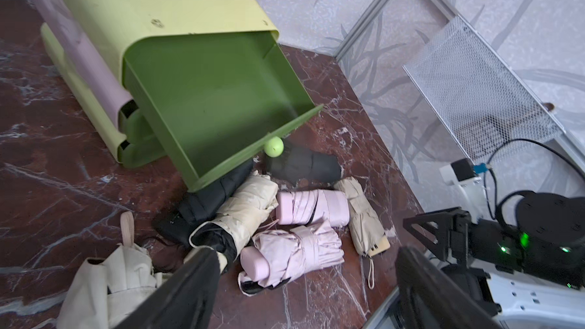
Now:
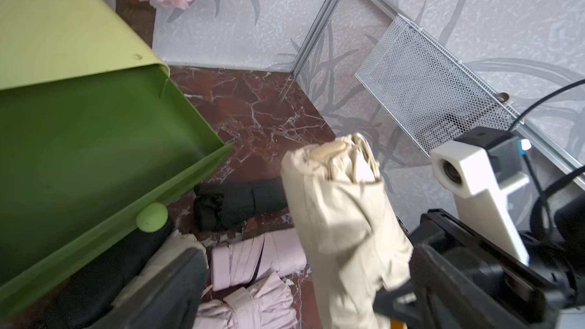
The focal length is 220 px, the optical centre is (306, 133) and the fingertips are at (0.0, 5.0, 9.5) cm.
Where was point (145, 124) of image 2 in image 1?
[254, 79]
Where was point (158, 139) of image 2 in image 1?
[263, 92]
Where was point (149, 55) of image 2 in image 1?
[270, 22]
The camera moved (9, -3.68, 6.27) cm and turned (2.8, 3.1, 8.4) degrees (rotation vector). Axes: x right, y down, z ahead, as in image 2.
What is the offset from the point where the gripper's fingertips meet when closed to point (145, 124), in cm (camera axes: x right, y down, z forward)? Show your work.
Same point in image 1: (254, 79)
Lens distortion: small
Corrected for the turn = (254, 79) rotated by (-2.8, -3.1, -8.4) degrees = (235, 99)
Disparity in x = 235 - 145 = 90 px
Pixels from centre = 235 - 306 = -71 px
Depth = (focal length * move right - pixels from centre * move ahead) / disparity = (220 * 9 - (-71) * 6.27) / 90 = (1980 - (-445.17)) / 90 = 2425.17 / 90 = 26.9 cm
Right of the camera = (x - centre x) * depth / focal length = (145 - 306) * 26.9 / 220 = -19.7 cm
Down from the camera = (y - centre y) * depth / focal length = (124 - 133) * 26.9 / 220 = -1.1 cm
Offset = (right, down, depth) - fingertips = (-19.7, -1.1, 26.9) - (0.0, 5.0, 9.5) = (-19.7, -6.1, 17.4) cm
Between the fingers? no
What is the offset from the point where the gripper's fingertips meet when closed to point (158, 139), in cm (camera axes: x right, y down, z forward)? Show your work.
Same point in image 1: (263, 92)
Lens distortion: small
Corrected for the turn = (263, 92) rotated by (-2.8, -3.1, -8.4) degrees = (246, 110)
Disparity in x = 246 - 158 = 88 px
Pixels from centre = 246 - 306 = -60 px
Depth = (focal length * move right - pixels from centre * move ahead) / disparity = (220 * 9 - (-60) * 6.27) / 88 = (1980 - (-376.2)) / 88 = 2356.2 / 88 = 26.8 cm
Right of the camera = (x - centre x) * depth / focal length = (158 - 306) * 26.8 / 220 = -18.0 cm
Down from the camera = (y - centre y) * depth / focal length = (139 - 133) * 26.8 / 220 = 0.7 cm
Offset = (right, down, depth) - fingertips = (-18.0, 0.7, 26.8) - (0.0, 5.0, 9.5) = (-18.0, -4.3, 17.3) cm
Between the fingers? no
